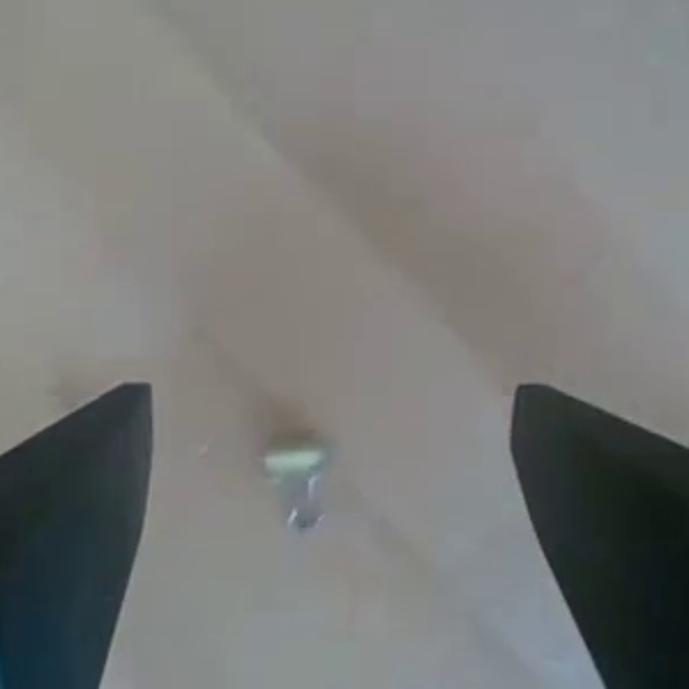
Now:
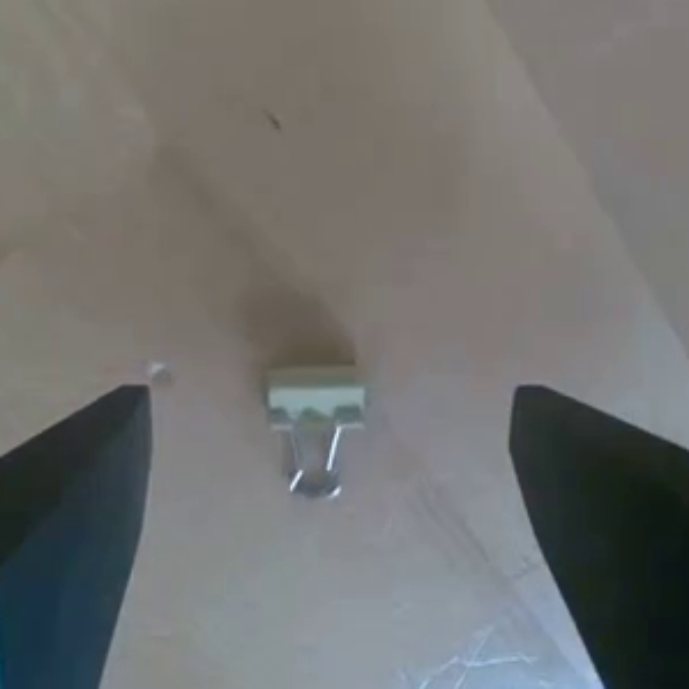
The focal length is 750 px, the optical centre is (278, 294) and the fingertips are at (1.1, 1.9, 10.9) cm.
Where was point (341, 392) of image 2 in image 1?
[312, 454]
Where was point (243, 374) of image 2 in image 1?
[250, 451]
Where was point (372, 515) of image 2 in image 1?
[344, 544]
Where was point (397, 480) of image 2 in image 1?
[362, 518]
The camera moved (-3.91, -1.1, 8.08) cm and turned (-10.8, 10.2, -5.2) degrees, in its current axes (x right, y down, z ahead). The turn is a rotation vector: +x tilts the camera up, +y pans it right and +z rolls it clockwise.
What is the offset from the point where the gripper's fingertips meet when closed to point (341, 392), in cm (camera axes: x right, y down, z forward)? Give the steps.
Same point in image 1: (312, 454)
Lens distortion: small
Corrected for the turn = (312, 454) rotated by (10.8, -10.2, 5.2) degrees = (170, 307)
Shift in x = 170 - 341 = -171 px
Pixels from centre = 170 - 278 = -108 px
Depth = (focal length * move right - pixels from centre * move ahead) / shift = (750 * (-3.91) - (-108) * 8.08) / (-171) = (-2932.5 - (-872.64)) / (-171) = -2059.86 / (-171) = 12.0 cm
Right of the camera = (x - centre x) * depth / focal length = (341 - 278) * 12.0 / 750 = 1.0 cm
Down from the camera = (y - centre y) * depth / focal length = (392 - 294) * 12.0 / 750 = 1.6 cm
Offset = (right, down, depth) - fingertips = (1.0, 1.6, 12.0) - (1.1, 1.9, 10.9) = (-0.1, -0.3, 1.1) cm
Between the fingers? maybe
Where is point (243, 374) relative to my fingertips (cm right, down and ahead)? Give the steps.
Same point in image 1: (250, 451)
Lens distortion: small
Corrected for the turn = (250, 451) rotated by (10.8, -10.2, 5.2) degrees = (108, 300)
Shift in x = 108 - 243 = -135 px
Pixels from centre = 108 - 278 = -170 px
Depth = (focal length * move right - pixels from centre * move ahead) / shift = (750 * (-3.91) - (-170) * 8.08) / (-135) = (-2932.5 - (-1373.6)) / (-135) = -1558.9 / (-135) = 11.5 cm
Right of the camera = (x - centre x) * depth / focal length = (243 - 278) * 11.5 / 750 = -0.5 cm
Down from the camera = (y - centre y) * depth / focal length = (374 - 294) * 11.5 / 750 = 1.2 cm
Offset = (right, down, depth) - fingertips = (-0.5, 1.2, 11.5) - (1.1, 1.9, 10.9) = (-1.6, -0.7, 0.6) cm
Between the fingers? maybe
